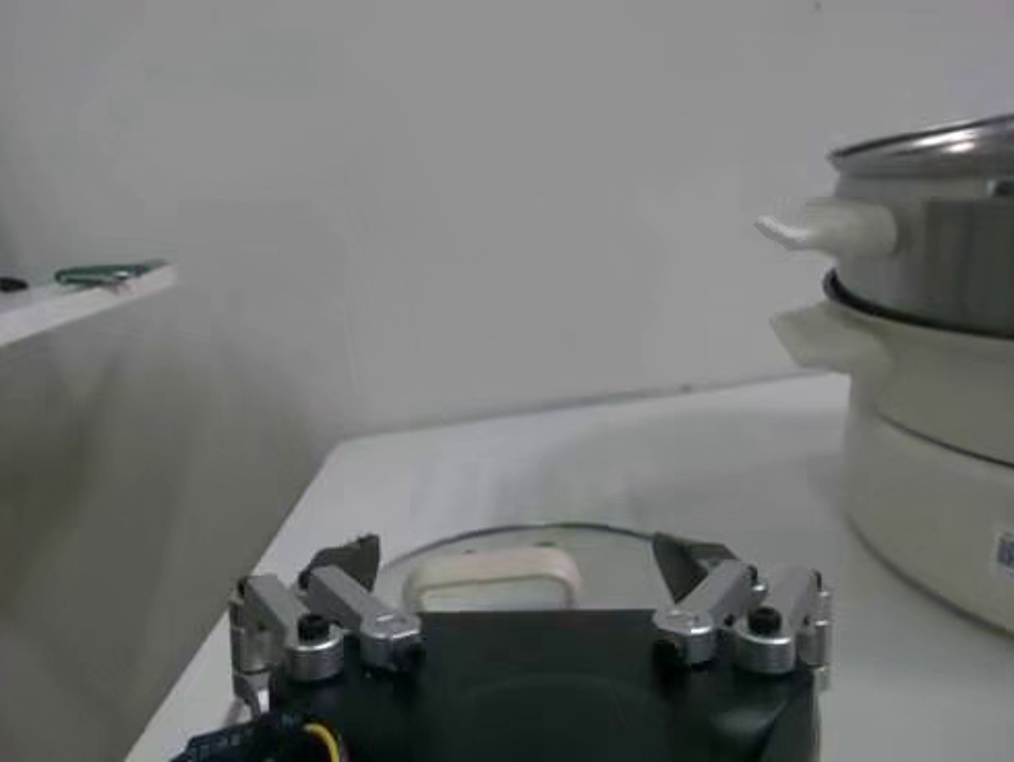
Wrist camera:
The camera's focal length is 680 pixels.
Please tell me the depth of the cream handle at x=845, y=228 as seen from the camera. (Unit: mm) Leave out the unit. 320
If you measured the cream handle at x=845, y=228 with a tape, what would you get along its longest side in mm? Leave out the unit. 69
